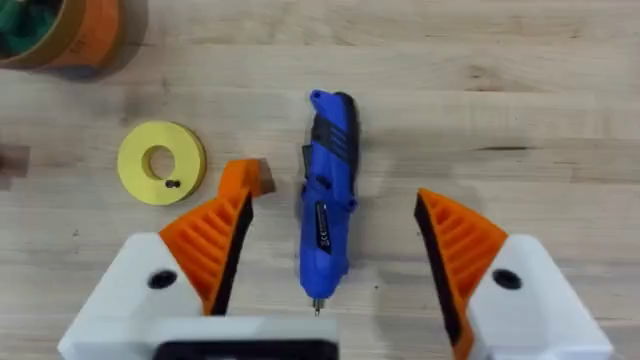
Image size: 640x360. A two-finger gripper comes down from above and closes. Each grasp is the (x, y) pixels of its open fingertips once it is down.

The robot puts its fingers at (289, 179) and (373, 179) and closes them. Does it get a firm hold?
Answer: Yes

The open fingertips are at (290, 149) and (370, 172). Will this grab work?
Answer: Yes

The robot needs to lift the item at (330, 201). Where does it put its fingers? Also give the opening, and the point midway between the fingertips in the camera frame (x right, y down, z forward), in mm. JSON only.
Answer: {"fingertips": [[292, 192], [367, 193]], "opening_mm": 77, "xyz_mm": [6, 19, 374]}

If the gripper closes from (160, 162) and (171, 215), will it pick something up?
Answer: Yes

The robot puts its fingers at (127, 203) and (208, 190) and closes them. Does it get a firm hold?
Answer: No

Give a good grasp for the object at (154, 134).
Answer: [[164, 113], [165, 160]]

